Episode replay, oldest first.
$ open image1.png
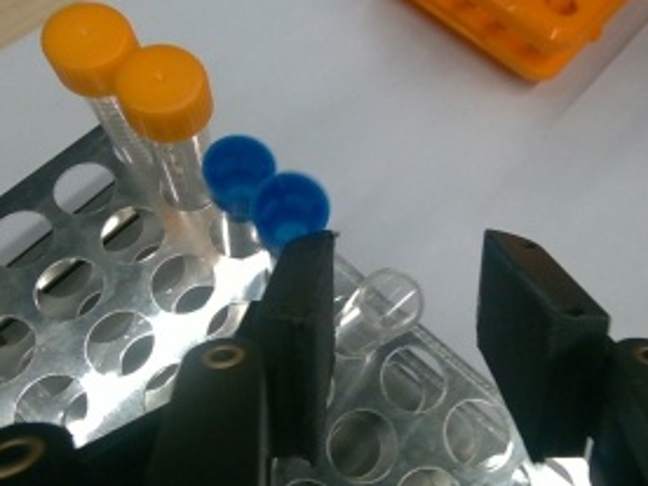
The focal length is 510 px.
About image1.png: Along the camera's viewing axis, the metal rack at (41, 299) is 15.3 centimetres out.
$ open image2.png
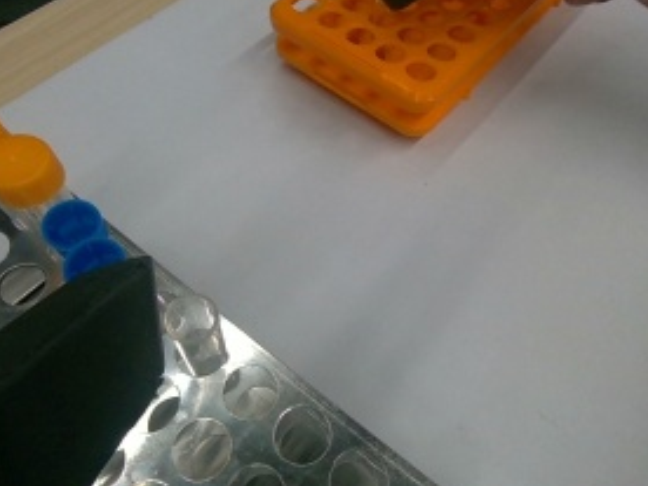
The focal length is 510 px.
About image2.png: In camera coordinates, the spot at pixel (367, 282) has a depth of 27.7 centimetres.
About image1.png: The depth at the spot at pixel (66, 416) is 14.2 centimetres.
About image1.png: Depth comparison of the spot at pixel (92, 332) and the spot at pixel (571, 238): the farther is the spot at pixel (571, 238).
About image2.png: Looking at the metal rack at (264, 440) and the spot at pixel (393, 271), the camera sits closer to the metal rack at (264, 440).
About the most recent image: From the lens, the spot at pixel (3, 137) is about 16.2 centimetres away.
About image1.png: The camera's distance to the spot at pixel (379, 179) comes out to 25.4 centimetres.
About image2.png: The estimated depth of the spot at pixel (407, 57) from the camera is 29.7 centimetres.
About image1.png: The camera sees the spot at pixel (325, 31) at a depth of 29.1 centimetres.
